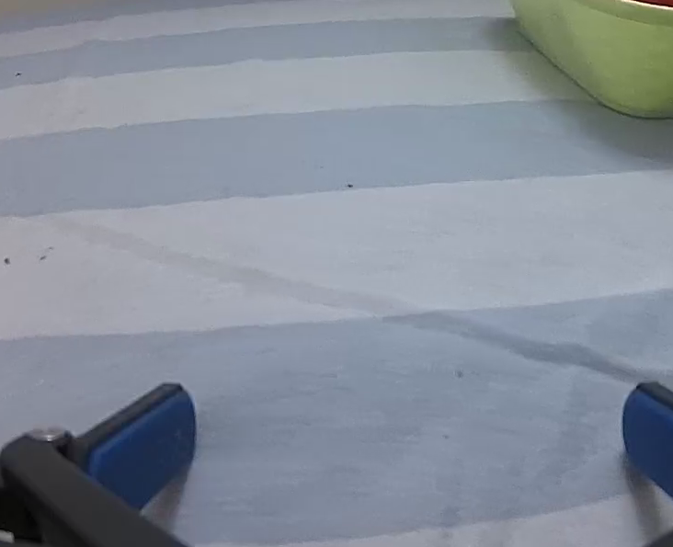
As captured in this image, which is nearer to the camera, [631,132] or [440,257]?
[440,257]

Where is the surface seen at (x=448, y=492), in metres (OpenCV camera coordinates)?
(0.023, 0.047, 0.141)

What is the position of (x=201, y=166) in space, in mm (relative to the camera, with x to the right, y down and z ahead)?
(-50, -38, 245)

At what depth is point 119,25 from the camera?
1.300 feet

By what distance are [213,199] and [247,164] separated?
23mm

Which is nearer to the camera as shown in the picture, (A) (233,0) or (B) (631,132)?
(B) (631,132)

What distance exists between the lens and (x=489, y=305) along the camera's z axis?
0.18m

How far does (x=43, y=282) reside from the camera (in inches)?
7.82

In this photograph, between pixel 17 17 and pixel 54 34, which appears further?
pixel 17 17

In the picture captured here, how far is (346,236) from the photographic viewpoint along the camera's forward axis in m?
0.21

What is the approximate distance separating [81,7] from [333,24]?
8.27 inches

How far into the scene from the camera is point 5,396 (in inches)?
6.48

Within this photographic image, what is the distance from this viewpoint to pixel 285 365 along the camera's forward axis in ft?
0.56

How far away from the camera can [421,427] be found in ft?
0.51

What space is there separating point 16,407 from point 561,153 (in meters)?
0.20

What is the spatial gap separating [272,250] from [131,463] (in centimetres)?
10.1

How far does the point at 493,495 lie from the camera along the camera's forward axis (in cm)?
14.0

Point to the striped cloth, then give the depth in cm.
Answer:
(308,170), 23.9 cm
